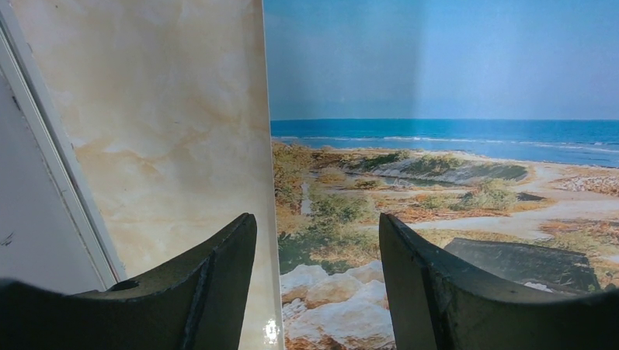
1. Do you think the point at (464,268) or the point at (467,61) is closer to the camera?
The point at (464,268) is closer.
2. Estimate the distance between the camera and the point at (445,148). I need it in inches.
The point at (445,148) sits about 6.0in away.
3. From where this photo was taken, how far away is the point at (137,128) (inches)?
6.1in or so.
4. The point at (163,17) is it farther from camera than the point at (55,288)?
No.
5. Estimate the camera's range to the point at (70,17). I need it in inches.
I'd estimate 5.3in.
